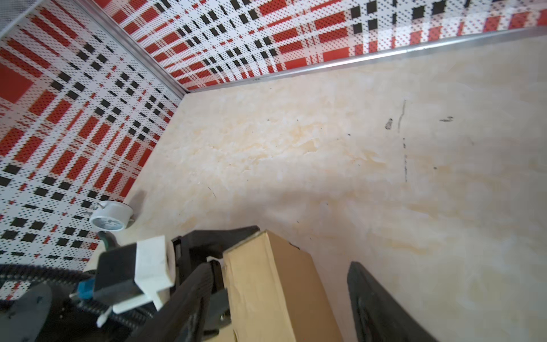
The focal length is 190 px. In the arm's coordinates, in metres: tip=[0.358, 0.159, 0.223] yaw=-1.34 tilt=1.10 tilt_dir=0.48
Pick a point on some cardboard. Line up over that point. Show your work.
Cardboard: pixel (280, 308)
Where the gripper would land: (345, 291)
Gap right in the image ≈ -0.031 m
Gap up in the image ≈ -0.013 m
Image right, in the arm's axes = (cos(yaw), sin(yaw)) = (cos(-1.34), sin(-1.34)) = (0.229, -0.973)
Image up, in the arm's axes = (-sin(yaw), cos(yaw)) = (0.973, 0.229)
Move = gap right · image right + gap up · image up = -0.031 · (0.229, -0.973) + (-0.013) · (0.973, 0.229) = (-0.020, 0.027) m
Goal = tip + move = (0.358, 0.159) + (-0.020, 0.027) = (0.338, 0.186) m
Length of the move = √((-0.020)² + 0.027²) = 0.034 m
Lined up already (within 0.02 m)? 0.034 ≥ 0.02, so no
